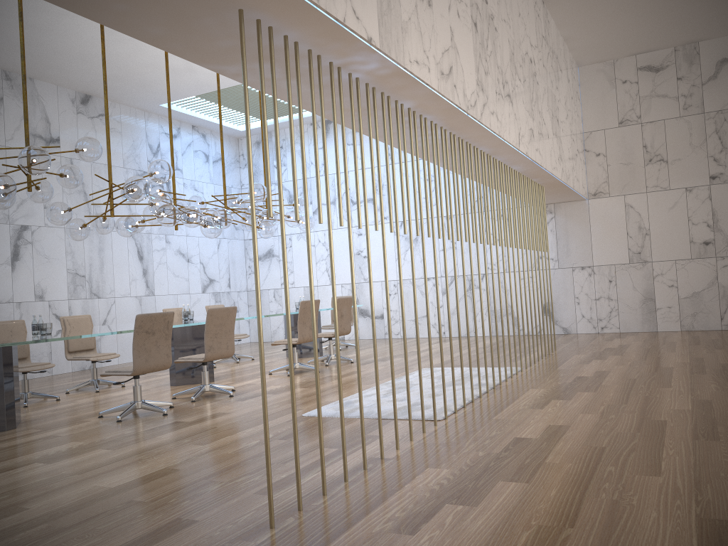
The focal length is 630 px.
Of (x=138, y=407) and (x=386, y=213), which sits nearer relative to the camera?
(x=138, y=407)

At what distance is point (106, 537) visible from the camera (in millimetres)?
2961

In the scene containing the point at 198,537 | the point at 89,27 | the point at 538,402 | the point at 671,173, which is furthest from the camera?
the point at 671,173

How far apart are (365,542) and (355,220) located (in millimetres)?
11533

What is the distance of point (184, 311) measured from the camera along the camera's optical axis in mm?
8492

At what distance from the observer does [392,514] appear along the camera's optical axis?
301cm

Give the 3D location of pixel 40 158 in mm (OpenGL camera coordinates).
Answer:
(-3053, 1078, -5958)

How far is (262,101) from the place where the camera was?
311 cm

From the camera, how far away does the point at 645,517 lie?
9.11 feet

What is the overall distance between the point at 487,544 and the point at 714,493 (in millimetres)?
1244

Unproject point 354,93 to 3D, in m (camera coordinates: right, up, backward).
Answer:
(-0.07, 1.30, -4.55)

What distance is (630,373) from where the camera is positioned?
677 cm

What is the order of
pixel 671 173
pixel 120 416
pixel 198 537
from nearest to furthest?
1. pixel 198 537
2. pixel 120 416
3. pixel 671 173

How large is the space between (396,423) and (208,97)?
9.99m

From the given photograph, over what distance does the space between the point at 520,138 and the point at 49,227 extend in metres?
8.00

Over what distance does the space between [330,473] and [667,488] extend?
1817 millimetres

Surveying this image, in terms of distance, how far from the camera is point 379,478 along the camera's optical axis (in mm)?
3608

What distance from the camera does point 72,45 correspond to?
9.39 m

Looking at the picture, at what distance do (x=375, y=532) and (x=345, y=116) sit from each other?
133 inches

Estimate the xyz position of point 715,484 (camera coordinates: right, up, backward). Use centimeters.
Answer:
(175, -105, -313)

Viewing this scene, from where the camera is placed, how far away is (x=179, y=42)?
3.46 m

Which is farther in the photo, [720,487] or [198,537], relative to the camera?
[720,487]

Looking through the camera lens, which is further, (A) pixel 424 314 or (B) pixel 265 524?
(A) pixel 424 314
